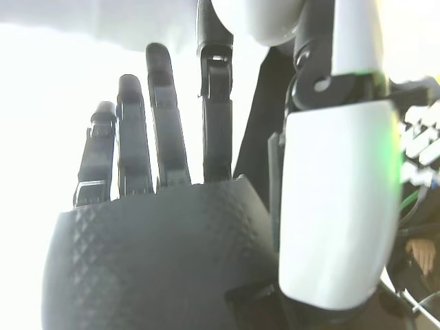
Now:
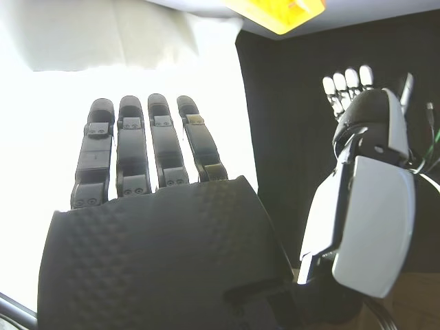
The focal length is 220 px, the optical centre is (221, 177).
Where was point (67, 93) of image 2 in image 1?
out of view
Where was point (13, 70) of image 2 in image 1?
out of view
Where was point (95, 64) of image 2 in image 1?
[56, 18]
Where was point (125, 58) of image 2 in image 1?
[117, 21]
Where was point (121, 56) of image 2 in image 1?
[110, 17]
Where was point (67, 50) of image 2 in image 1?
out of view
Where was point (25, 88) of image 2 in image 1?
out of view
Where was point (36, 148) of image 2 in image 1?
out of view
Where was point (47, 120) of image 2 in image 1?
out of view
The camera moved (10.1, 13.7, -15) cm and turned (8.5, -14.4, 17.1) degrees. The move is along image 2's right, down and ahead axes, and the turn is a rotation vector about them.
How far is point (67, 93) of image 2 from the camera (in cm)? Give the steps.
Same point in image 1: out of view, so can't triangulate
Depth by eye ≈ 36.3 cm
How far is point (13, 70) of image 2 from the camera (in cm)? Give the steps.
Same point in image 1: out of view, so can't triangulate
Depth by eye ≈ 30.6 cm
